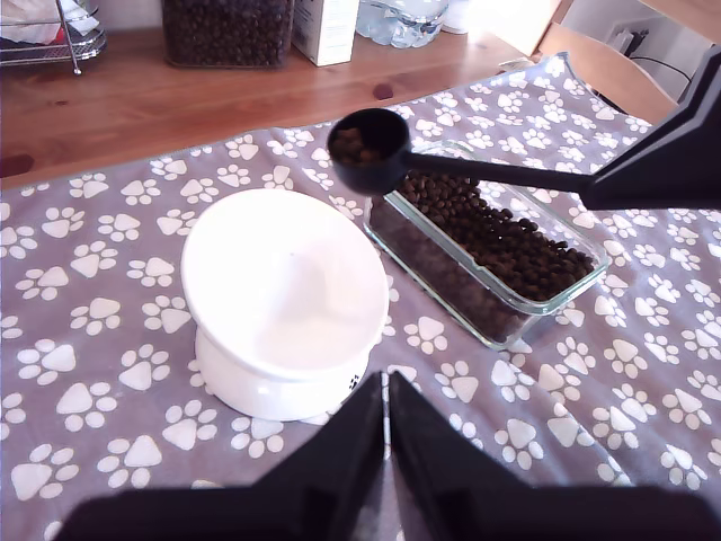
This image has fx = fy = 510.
What is the depth value of the surface at (x=58, y=62)? I need it in inches. Just the number. 21.6
By how much does the camera's distance to the cat food @ (x=496, y=236) exceed its distance to the surface at (x=196, y=419)? I need it in inches. Just the number. 5.0
Which one is more in the foreground, the surface at (x=254, y=442) or the surface at (x=687, y=72)? surface at (x=254, y=442)
Say the depth of the surface at (x=217, y=498). I need it in inches. Just the number. 2.3
Find the depth of the surface at (x=424, y=280). I need it in inches. Just the number. 16.2
More than 7 inches between the camera and the surface at (x=446, y=485)? No.
